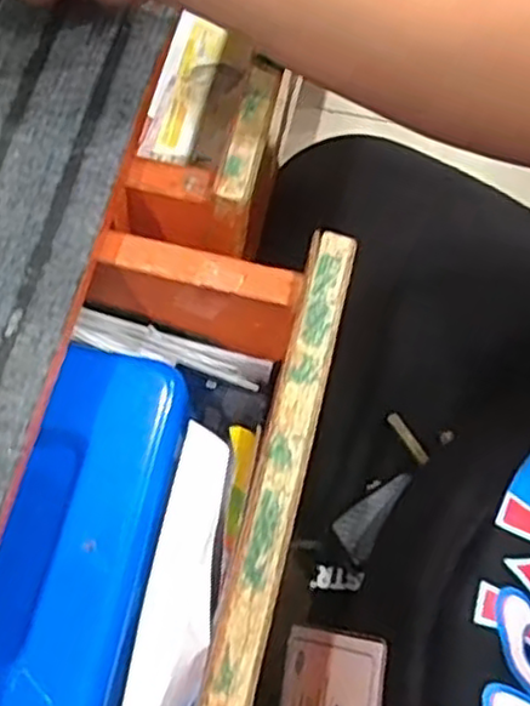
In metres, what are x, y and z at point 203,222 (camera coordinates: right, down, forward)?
(-0.032, -0.065, 0.380)

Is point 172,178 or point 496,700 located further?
point 172,178

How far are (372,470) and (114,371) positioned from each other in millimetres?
202

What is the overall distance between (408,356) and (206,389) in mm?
160

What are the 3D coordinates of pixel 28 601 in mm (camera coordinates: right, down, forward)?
(-103, 107, 327)

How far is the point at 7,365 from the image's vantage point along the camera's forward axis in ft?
1.02

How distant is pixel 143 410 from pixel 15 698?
135mm

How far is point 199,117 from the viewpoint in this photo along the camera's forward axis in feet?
1.87

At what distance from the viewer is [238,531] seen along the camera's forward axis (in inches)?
14.43

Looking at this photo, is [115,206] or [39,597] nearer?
[39,597]

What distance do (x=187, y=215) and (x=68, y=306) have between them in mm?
88

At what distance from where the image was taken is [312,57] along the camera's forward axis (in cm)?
33.7

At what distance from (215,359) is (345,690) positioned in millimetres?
175

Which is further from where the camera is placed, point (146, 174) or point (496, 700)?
point (146, 174)

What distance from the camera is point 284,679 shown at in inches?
18.82

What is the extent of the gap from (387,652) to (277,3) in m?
0.29

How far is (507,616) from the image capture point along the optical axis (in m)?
0.33

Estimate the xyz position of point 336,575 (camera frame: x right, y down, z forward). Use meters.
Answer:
(0.041, 0.137, 0.497)

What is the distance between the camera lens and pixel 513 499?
1.141 ft

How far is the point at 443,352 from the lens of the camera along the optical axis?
1.667 ft

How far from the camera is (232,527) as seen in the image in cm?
36.7
